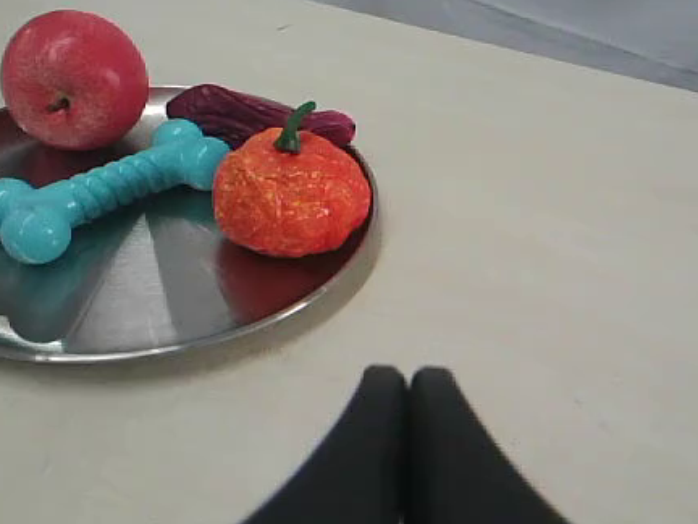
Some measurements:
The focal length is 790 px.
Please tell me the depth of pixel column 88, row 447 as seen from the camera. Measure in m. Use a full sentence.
From where the picture was taken, pixel column 88, row 447 is about 0.329 meters away.
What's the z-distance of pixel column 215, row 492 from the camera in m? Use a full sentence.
The camera sees pixel column 215, row 492 at a depth of 0.314 meters.
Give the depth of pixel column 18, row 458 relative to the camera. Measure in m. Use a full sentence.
The depth of pixel column 18, row 458 is 0.323 meters.
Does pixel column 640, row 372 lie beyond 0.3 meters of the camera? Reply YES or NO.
YES
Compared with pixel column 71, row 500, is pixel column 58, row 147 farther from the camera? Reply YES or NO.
YES
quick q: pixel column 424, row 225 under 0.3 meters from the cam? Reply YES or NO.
NO
